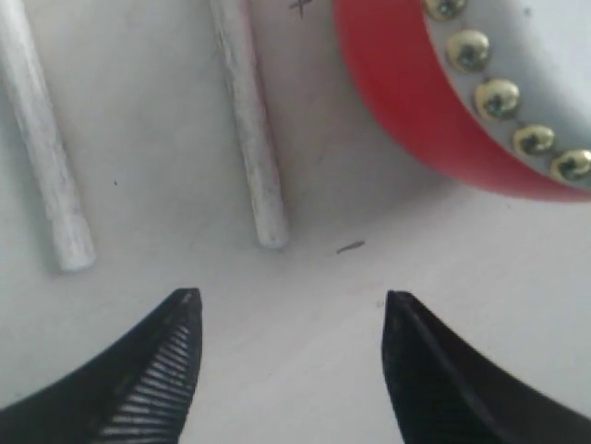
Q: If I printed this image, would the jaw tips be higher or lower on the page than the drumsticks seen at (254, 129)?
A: In the image, the jaw tips appear lower than the drumsticks seen at (254, 129).
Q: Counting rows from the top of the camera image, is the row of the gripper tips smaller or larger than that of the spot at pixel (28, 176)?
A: The row number is larger for the gripper tips.
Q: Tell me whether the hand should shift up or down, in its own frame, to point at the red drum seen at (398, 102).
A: Move the gripper up.
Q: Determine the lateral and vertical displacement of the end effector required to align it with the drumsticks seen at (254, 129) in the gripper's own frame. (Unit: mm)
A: It's 18 mm left and 33 mm up.
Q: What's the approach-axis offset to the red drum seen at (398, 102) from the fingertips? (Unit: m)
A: Around 0.034 m to go.
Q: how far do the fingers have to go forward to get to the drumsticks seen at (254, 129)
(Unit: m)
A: About 0.090 m along the axis.
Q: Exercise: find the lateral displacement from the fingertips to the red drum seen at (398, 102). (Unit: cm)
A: Close to 2.9 cm right.
